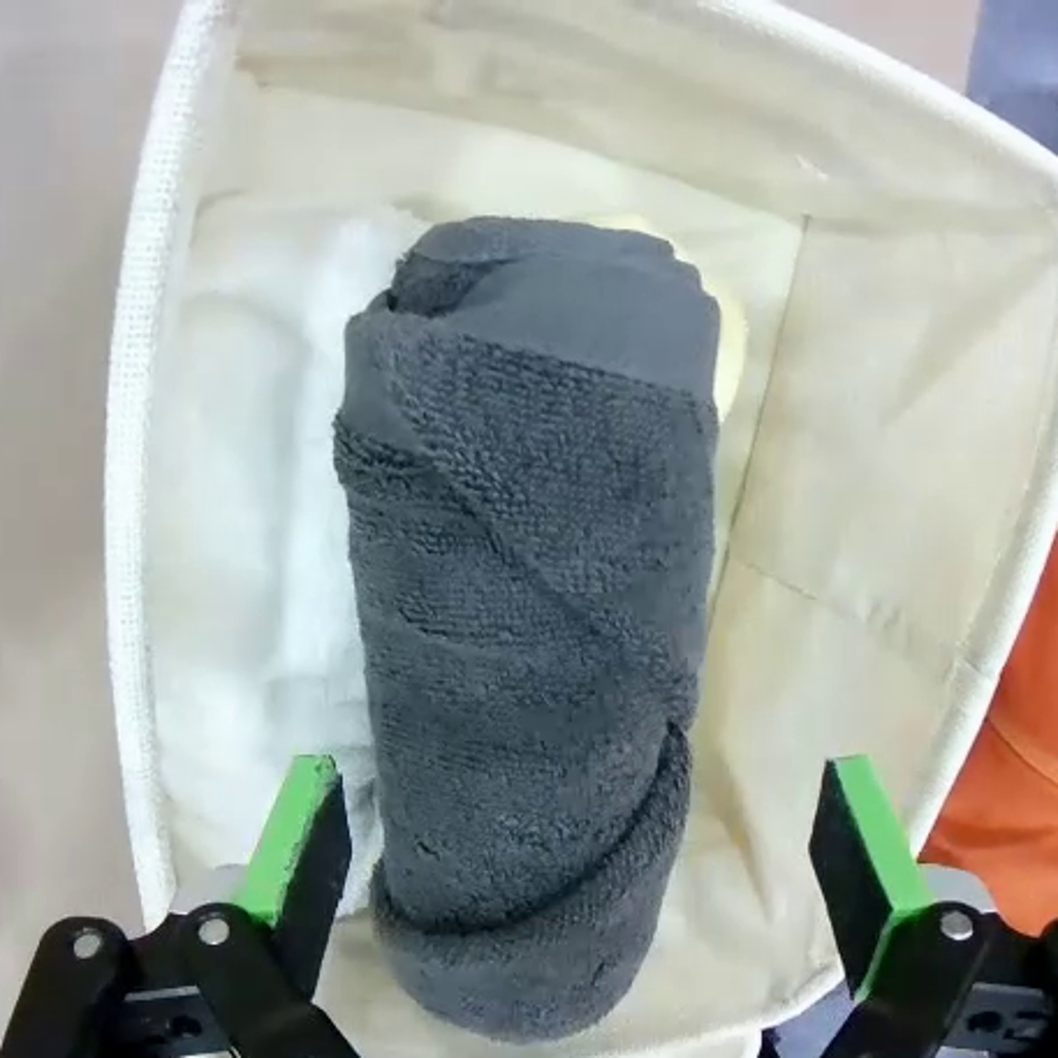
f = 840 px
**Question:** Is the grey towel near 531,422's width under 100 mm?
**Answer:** yes

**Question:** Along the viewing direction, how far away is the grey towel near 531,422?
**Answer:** 0.140 m from the camera.

